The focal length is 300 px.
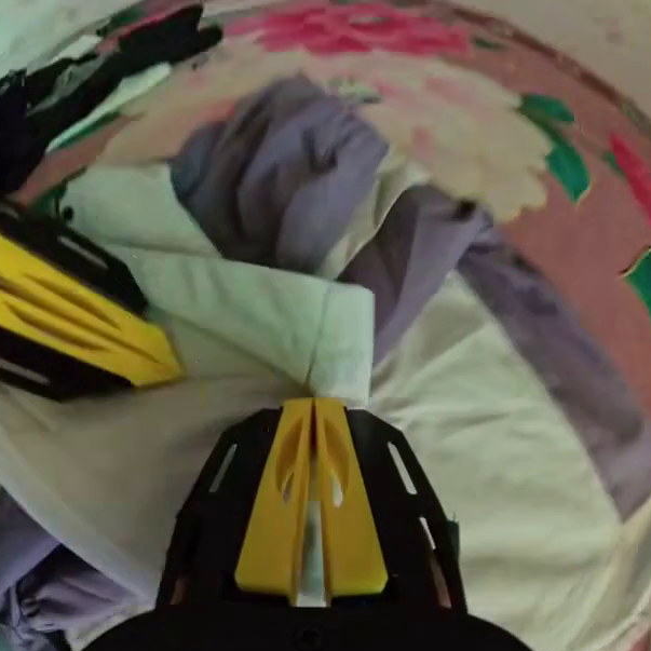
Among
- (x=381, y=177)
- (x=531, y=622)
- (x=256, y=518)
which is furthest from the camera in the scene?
(x=381, y=177)

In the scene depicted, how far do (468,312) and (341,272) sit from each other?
0.308 ft

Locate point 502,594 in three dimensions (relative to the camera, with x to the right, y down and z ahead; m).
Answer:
(0.121, 0.159, 0.121)

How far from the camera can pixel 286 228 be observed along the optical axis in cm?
18.8

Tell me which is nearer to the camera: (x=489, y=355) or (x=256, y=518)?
(x=256, y=518)

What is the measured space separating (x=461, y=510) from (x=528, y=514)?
5.4cm

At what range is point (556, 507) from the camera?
0.148 m

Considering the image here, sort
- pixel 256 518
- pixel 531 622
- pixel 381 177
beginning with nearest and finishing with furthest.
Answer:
1. pixel 256 518
2. pixel 531 622
3. pixel 381 177

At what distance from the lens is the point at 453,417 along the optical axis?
17.3 cm

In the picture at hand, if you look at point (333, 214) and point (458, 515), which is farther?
point (333, 214)

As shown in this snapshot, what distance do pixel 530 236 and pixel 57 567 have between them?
1.614 feet

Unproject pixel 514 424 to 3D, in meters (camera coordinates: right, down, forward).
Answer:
(0.128, 0.058, 0.173)

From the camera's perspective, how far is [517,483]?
0.511ft

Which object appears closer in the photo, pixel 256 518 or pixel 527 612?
pixel 256 518

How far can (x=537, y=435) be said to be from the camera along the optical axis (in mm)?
171

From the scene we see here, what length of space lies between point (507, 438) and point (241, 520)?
0.180 m

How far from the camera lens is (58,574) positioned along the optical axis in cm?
10.6

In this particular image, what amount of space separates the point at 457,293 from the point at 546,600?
0.233 metres

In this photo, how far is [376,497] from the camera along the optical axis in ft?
0.231

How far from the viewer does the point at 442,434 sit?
0.168m

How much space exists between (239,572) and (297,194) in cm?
19.6

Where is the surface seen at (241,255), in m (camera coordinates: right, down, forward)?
(-0.055, -0.049, 0.199)

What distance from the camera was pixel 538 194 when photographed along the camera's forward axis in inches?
11.60
